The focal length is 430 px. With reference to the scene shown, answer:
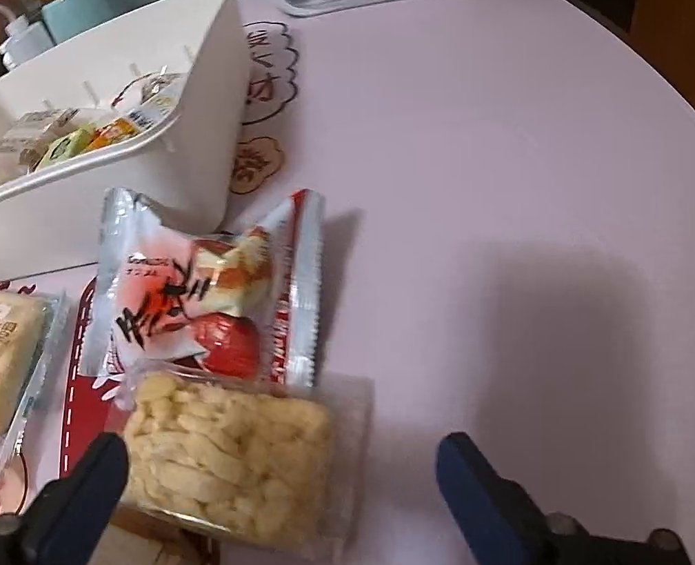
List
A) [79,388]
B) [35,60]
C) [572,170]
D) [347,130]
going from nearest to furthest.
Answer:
1. [79,388]
2. [572,170]
3. [347,130]
4. [35,60]

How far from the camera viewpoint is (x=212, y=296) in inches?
6.11

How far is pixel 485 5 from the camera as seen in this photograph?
0.392m

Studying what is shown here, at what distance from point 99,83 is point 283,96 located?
0.694ft

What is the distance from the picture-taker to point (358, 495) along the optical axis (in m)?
0.155

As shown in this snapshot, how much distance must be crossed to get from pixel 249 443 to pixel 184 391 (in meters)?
0.037

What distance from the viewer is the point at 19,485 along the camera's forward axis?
0.530ft

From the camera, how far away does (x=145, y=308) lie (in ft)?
0.545

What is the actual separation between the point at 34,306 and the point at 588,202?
0.346 metres

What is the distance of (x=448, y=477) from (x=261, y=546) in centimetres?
7.6

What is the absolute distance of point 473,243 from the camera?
216 mm

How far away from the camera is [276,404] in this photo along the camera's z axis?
0.501 ft

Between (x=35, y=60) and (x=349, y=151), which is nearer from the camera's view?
(x=349, y=151)

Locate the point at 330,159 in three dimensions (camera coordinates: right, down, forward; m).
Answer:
(-0.009, -0.078, 0.262)

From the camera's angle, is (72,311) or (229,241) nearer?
(229,241)

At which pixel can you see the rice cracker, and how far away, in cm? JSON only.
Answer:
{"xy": [233, 466], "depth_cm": 13.8}

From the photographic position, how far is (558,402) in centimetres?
16.6

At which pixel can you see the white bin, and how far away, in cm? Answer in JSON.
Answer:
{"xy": [88, 176], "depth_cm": 17.0}

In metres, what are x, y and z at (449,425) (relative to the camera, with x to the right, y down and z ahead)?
(0.044, 0.059, 0.168)
